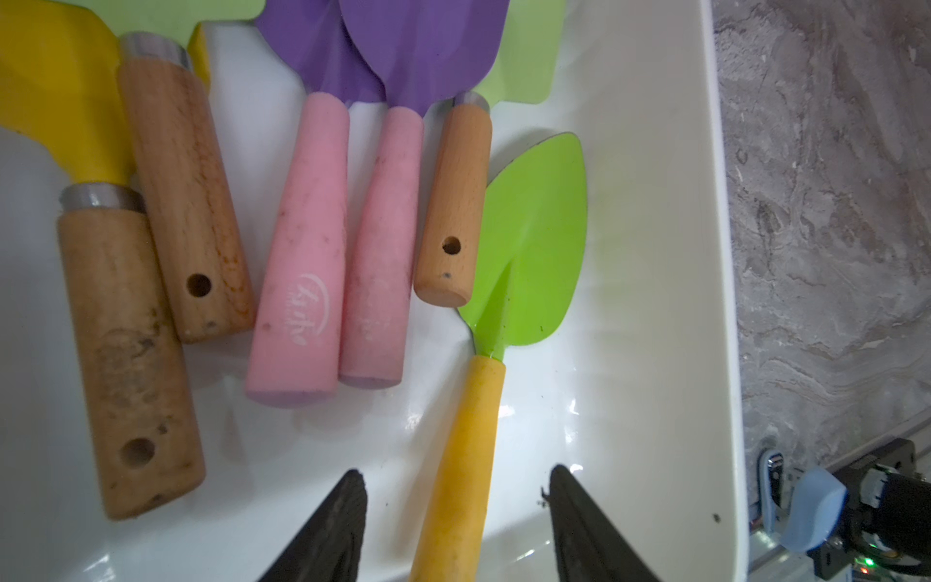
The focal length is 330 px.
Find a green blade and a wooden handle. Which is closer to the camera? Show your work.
Green blade: pixel (531, 243), depth ≈ 16.3 cm
Wooden handle: pixel (444, 275), depth ≈ 11.6 cm
Compare the depths: 11.6 < 16.3
Closer to the camera: wooden handle
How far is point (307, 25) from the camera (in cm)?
12.5
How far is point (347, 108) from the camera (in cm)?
13.5
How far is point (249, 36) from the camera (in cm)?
12.3
